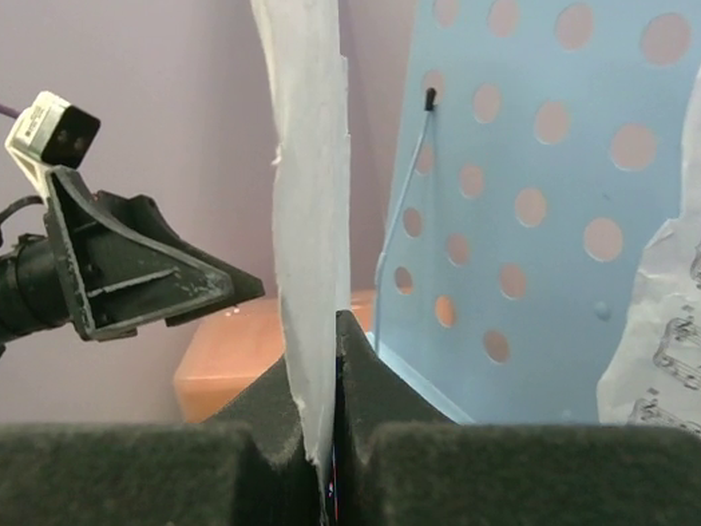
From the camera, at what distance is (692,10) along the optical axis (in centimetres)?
20.8

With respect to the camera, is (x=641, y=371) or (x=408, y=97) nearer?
(x=641, y=371)

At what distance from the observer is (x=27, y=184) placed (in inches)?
29.56

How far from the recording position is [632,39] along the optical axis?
0.743 ft

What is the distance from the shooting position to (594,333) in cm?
26.2

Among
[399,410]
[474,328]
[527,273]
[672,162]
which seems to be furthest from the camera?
[474,328]

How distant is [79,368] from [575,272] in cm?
82.8

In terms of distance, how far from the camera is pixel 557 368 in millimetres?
280

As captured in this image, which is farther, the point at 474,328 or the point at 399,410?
the point at 474,328

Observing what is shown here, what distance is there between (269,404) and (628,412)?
222 mm

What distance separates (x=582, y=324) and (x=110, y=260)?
250 millimetres

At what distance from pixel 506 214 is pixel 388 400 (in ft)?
0.733

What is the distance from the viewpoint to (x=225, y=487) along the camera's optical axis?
0.104ft

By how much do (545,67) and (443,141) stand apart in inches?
2.90

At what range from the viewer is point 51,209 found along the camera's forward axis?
0.328 m

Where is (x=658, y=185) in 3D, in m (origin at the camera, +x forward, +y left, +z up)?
(0.229, -0.120, 0.030)

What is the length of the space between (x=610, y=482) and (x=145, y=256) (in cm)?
32.2

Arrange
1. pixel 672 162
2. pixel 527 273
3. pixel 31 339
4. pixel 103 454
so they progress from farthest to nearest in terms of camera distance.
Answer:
pixel 31 339, pixel 527 273, pixel 672 162, pixel 103 454

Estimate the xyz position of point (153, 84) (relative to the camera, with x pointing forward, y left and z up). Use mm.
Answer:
(817, 281, 253)

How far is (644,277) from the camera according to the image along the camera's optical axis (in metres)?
0.240

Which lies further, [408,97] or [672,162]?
[408,97]

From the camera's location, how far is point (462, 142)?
0.310 m

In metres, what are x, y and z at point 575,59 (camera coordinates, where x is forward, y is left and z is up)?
(0.248, -0.096, 0.086)
